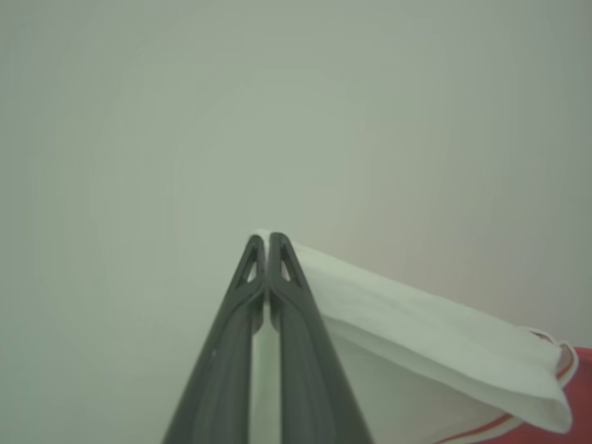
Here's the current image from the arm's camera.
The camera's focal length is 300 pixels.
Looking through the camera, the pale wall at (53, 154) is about 236 mm away.
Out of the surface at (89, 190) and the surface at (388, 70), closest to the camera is the surface at (89, 190).
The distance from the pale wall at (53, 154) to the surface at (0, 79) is 87 mm.
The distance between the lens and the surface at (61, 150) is 239 mm.
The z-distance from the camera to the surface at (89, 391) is 212 mm.
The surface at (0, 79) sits 235 mm from the camera.
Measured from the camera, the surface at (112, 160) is 258 mm away.
